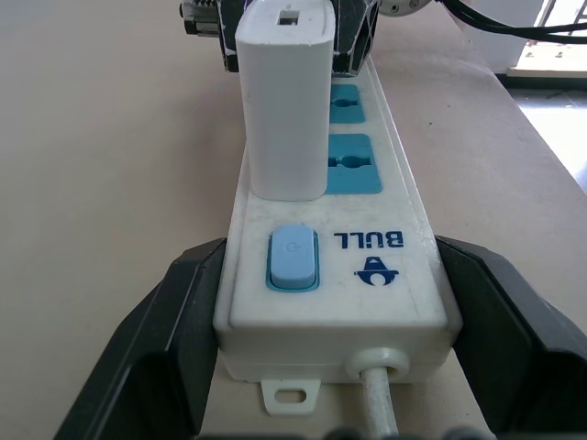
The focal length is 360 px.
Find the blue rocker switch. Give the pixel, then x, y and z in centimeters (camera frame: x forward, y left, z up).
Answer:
(292,258), at (9.0, 0.1, -0.9)

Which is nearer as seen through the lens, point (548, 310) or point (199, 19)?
point (548, 310)

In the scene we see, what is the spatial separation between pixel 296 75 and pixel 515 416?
8.4 cm

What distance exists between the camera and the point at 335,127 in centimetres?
14.1

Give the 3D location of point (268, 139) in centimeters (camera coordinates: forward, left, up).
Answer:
(9.7, 0.7, 2.2)

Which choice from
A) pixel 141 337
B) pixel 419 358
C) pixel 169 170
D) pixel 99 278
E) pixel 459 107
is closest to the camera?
pixel 141 337

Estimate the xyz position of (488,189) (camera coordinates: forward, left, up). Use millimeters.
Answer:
(167, -90, 15)

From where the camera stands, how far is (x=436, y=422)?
3.81 inches

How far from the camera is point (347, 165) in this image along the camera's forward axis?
0.421 ft

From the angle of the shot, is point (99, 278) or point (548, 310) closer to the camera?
point (548, 310)

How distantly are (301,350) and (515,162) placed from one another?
0.521 feet

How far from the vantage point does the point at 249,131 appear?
9.8cm

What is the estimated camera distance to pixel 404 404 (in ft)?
0.326

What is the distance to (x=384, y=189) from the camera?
0.374 feet

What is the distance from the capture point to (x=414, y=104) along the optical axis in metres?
0.220

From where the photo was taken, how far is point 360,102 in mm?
155

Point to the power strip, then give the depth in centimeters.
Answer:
(385, 192), 11.3 centimeters

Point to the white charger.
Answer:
(286,101)

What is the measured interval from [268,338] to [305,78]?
0.062 meters
